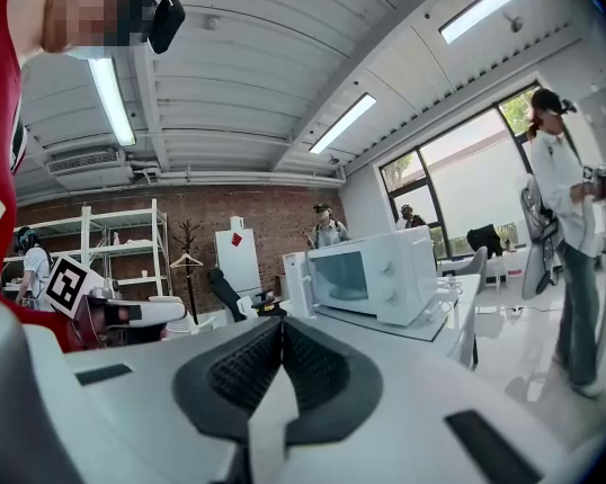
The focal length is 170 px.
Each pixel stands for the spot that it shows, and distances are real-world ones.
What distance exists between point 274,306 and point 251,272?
0.590m

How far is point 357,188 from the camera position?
12.135ft

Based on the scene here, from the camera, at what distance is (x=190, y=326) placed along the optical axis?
1.242m

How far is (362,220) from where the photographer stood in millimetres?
3737

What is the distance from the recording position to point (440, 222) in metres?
2.596

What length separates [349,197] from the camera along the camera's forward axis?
3.911 metres

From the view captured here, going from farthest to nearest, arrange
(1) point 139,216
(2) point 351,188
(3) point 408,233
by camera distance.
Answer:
(2) point 351,188
(1) point 139,216
(3) point 408,233

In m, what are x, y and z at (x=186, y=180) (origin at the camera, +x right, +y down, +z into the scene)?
(-1.805, -0.956, 2.194)

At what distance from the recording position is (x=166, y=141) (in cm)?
169.4

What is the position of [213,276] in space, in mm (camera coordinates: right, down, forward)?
(-942, 375, 1645)

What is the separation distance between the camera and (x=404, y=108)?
2058mm

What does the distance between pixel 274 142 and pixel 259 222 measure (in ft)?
4.622

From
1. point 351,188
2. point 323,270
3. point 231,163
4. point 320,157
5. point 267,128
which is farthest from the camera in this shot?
point 351,188

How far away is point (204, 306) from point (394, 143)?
4.281 metres

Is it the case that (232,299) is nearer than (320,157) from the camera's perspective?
Yes

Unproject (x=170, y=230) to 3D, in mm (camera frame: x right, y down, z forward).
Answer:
(-2057, -168, 2197)

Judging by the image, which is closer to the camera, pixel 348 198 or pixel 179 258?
pixel 179 258

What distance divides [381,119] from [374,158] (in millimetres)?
953

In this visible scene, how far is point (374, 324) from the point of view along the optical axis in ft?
1.533

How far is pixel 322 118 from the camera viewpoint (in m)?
2.148

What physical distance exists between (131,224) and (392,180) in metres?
4.756

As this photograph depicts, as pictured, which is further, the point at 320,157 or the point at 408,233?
the point at 320,157

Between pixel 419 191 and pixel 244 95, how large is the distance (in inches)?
126.39
